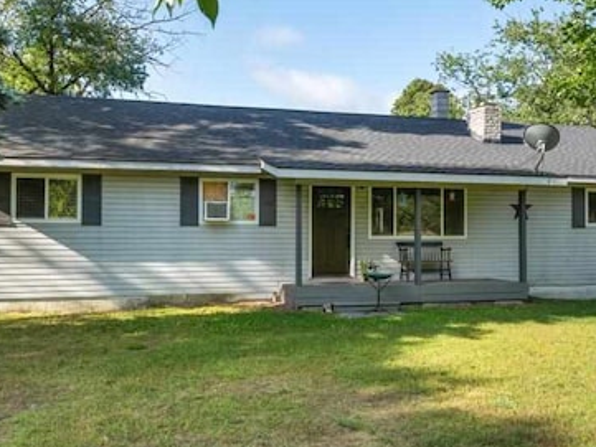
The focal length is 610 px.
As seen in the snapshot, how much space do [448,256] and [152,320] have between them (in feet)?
20.1

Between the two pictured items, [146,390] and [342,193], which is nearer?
[146,390]

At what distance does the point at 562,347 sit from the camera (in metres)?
7.76

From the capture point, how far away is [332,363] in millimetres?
6898

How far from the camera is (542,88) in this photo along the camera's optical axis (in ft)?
90.1

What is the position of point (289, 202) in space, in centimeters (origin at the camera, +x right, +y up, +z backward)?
(-15, 42, -1201)

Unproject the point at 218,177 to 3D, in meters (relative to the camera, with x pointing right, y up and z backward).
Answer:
(-1.48, 0.87, -11.58)

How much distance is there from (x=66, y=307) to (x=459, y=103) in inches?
1060

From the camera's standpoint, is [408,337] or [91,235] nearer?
[408,337]

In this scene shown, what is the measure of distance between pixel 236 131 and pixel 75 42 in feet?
29.7

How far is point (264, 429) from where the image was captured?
184 inches

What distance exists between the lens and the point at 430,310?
10761mm

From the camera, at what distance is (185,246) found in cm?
1150

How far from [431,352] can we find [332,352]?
1220 mm

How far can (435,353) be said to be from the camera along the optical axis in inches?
291

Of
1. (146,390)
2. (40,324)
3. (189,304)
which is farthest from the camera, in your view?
(189,304)

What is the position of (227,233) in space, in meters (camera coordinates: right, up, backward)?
(-1.33, -0.19, -11.67)

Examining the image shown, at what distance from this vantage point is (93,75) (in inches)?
777

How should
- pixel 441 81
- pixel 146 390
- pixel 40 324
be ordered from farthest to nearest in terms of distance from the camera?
pixel 441 81 → pixel 40 324 → pixel 146 390

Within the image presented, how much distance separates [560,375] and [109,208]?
7.98m

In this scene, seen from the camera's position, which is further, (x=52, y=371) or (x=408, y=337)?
(x=408, y=337)

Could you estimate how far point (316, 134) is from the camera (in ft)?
44.7

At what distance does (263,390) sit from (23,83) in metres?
17.7
